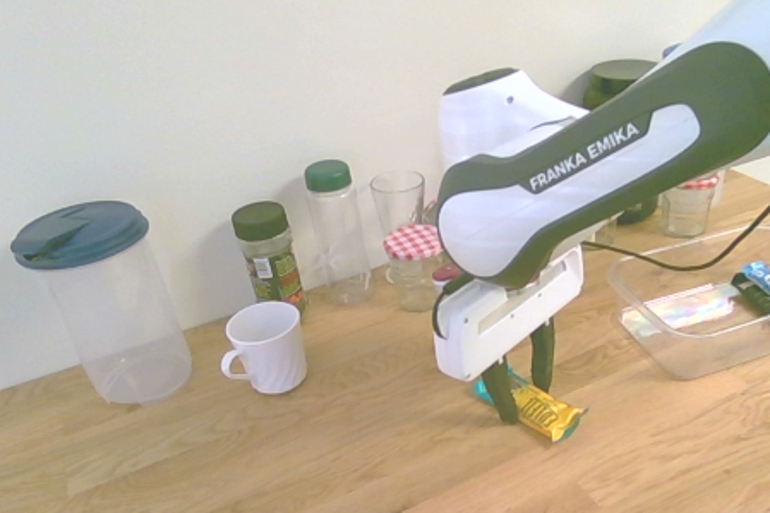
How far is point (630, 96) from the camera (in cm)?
37.1
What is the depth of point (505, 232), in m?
0.454
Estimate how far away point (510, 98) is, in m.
0.533
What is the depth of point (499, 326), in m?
0.642
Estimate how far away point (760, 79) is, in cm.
33.3
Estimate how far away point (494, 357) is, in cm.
65.0
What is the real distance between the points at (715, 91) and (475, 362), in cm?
34.4
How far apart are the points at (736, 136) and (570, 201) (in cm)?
10.5
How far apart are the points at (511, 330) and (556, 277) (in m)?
0.081
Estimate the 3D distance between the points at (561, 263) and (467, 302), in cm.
14.0
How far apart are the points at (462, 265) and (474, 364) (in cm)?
15.4
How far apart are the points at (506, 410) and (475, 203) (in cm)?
29.9
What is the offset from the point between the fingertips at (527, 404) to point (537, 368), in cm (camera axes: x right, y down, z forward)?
1.2, -4.0, 0.7
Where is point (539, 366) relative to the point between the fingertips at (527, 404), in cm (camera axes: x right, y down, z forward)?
1.4, -4.2, 0.3
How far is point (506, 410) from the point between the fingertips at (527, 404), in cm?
4.9
